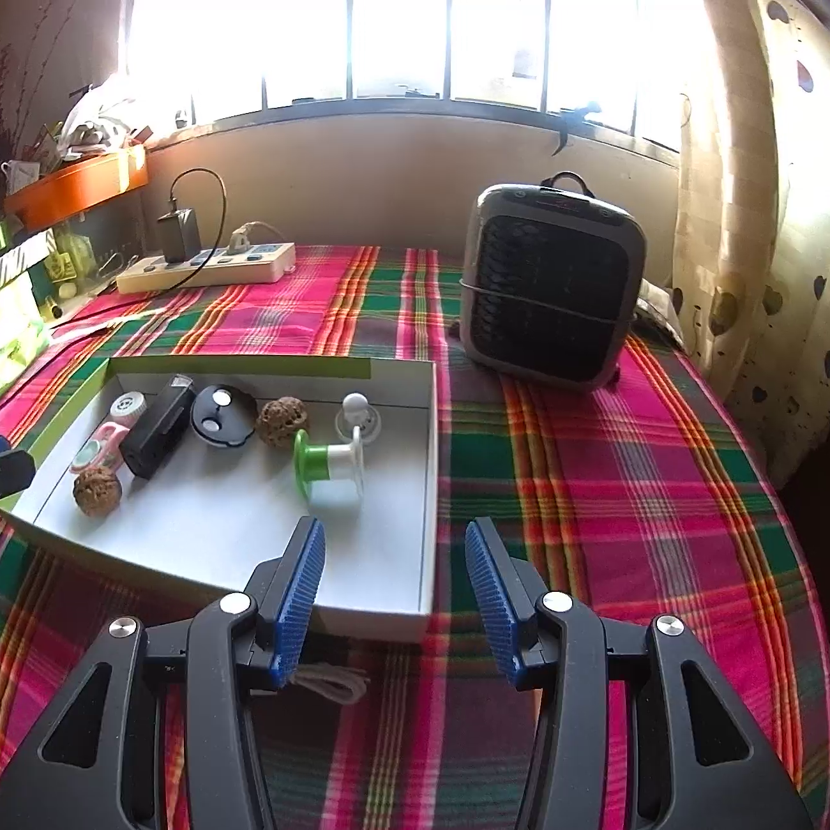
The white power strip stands 2.7 cm high.
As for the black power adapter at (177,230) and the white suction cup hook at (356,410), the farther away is the black power adapter.
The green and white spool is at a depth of 17.9 cm.
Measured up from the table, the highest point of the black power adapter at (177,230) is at 8.9 cm.
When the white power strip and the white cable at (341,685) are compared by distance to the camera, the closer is the white cable.
